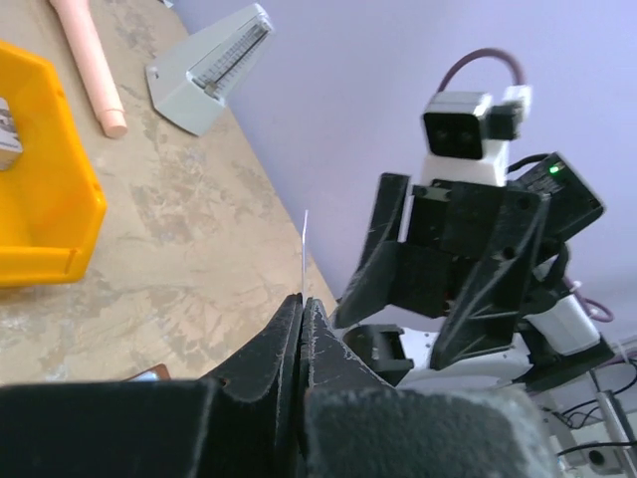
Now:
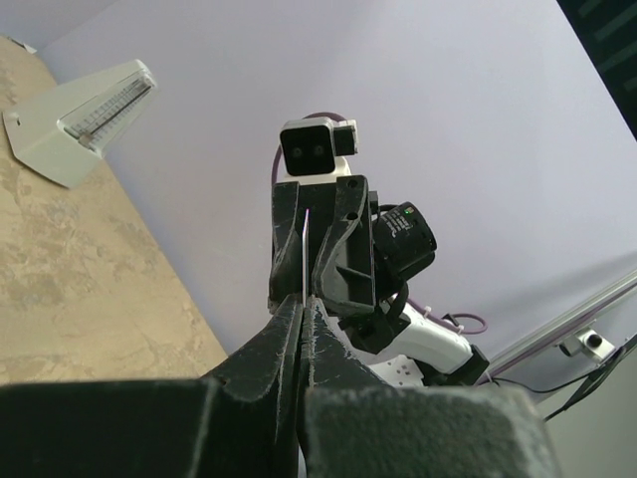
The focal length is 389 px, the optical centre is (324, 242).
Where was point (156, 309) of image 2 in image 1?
[271, 251]
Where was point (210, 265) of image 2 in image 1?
[322, 211]
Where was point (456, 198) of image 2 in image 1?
[607, 146]
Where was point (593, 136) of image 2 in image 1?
out of view
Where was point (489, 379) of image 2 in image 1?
[625, 360]
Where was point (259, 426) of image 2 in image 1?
on the gripper
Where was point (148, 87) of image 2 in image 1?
[265, 31]
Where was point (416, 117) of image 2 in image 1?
[565, 45]
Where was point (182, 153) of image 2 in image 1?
[298, 99]
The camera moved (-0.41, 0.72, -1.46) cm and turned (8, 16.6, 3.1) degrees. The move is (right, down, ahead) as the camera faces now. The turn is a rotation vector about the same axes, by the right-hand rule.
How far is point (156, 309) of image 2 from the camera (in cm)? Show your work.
Match in image 1: (271, 251)
Lens distortion: small
With the camera's turn undone = (271, 251) rotated by (-8, -16.6, -3.1) degrees = (148, 316)
Shift in x = 148 − 156 = -8 px, too small to triangulate
Depth ≈ 61.8 cm
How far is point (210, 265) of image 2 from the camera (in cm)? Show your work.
Match in image 1: (322, 211)
Lens distortion: small
With the camera's turn undone = (322, 211) rotated by (-8, -16.6, -3.1) degrees = (206, 269)
Shift in x = 206 − 210 = -4 px, too small to triangulate
Depth ≈ 78.3 cm
